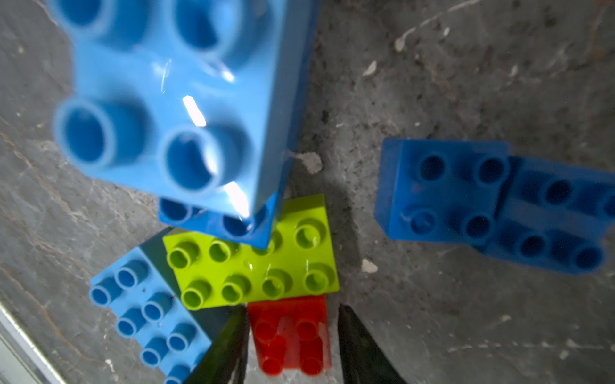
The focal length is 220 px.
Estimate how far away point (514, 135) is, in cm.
8.0
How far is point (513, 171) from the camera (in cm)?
6.6
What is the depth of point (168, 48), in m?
0.030
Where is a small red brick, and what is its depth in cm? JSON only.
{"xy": [289, 336], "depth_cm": 8.6}
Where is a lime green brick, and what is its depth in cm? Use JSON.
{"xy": [252, 265], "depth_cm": 8.0}
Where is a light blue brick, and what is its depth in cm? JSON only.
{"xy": [165, 100], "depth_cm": 3.2}
